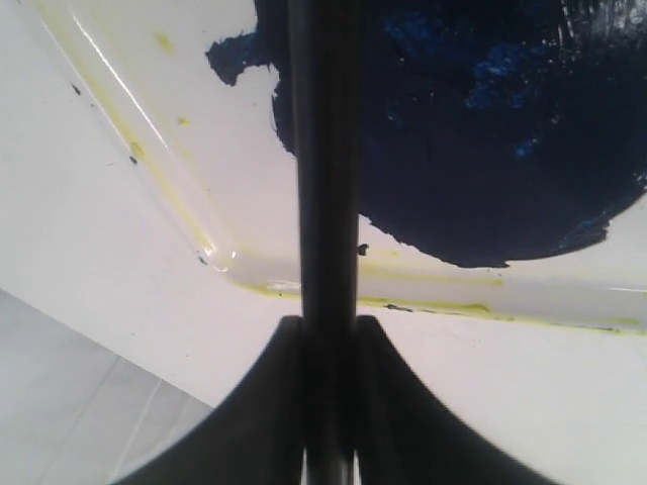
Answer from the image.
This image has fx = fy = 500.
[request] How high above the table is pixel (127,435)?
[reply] 47 millimeters.
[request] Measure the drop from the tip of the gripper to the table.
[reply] 79 millimeters.
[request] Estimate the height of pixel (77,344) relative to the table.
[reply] 0 millimeters.
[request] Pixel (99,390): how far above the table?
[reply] 24 millimeters.
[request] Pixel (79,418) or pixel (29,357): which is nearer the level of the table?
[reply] Pixel (29,357).
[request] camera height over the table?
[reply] 128 millimeters.
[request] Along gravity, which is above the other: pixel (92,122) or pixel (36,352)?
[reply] Pixel (36,352).
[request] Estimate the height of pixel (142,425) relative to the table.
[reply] 34 millimeters.
